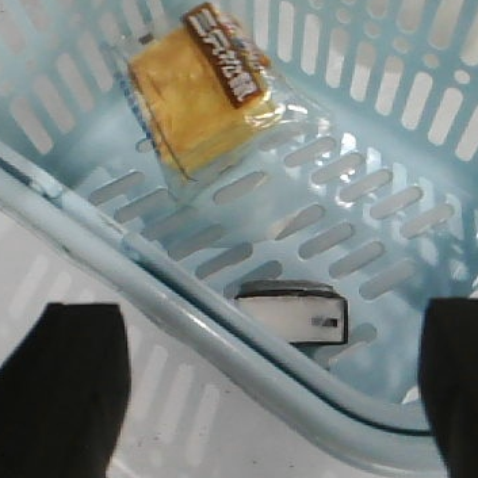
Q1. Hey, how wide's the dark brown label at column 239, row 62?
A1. Looks like 1.1 inches.

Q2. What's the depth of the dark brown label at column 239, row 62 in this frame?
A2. 15.8 inches or so.

